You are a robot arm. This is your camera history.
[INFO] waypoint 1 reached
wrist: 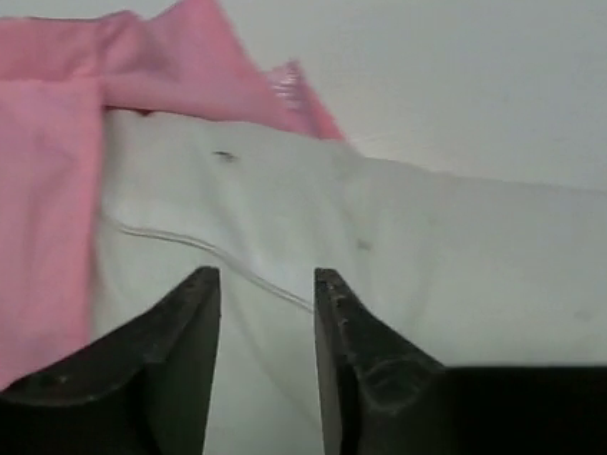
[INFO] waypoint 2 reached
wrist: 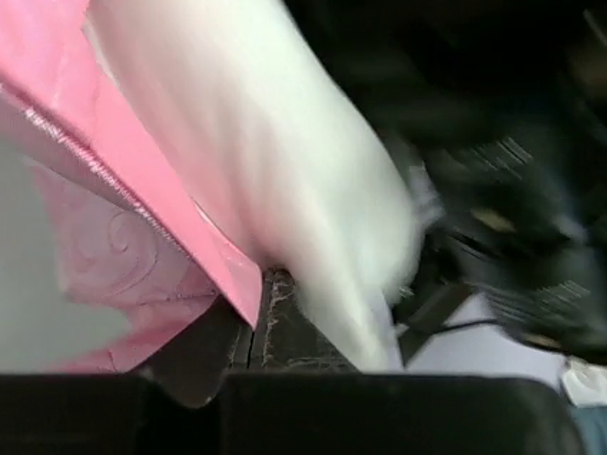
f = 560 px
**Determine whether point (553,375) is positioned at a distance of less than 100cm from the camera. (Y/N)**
Y

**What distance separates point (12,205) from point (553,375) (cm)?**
75cm

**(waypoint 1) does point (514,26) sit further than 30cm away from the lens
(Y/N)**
Y

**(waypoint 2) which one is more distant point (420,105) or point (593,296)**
point (593,296)

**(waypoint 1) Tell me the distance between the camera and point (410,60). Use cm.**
51cm

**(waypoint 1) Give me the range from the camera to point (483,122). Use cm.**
50cm

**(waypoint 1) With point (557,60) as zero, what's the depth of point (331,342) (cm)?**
-41cm

